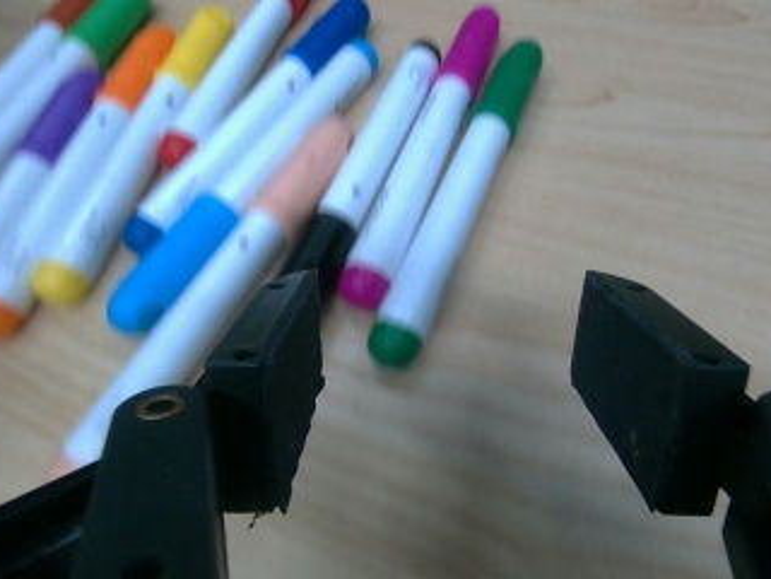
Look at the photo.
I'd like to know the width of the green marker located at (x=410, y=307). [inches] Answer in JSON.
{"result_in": 0.6}
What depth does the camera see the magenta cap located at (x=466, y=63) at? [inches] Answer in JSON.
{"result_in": 7.4}
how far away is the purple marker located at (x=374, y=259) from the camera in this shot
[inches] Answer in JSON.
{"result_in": 5.9}
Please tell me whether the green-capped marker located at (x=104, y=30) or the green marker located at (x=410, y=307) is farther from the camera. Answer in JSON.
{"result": "green-capped marker"}
